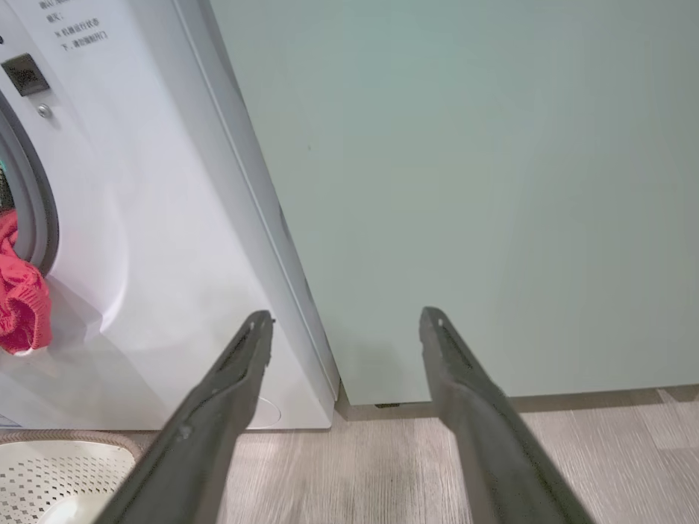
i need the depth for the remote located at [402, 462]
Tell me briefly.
I don't see any remote in this image.
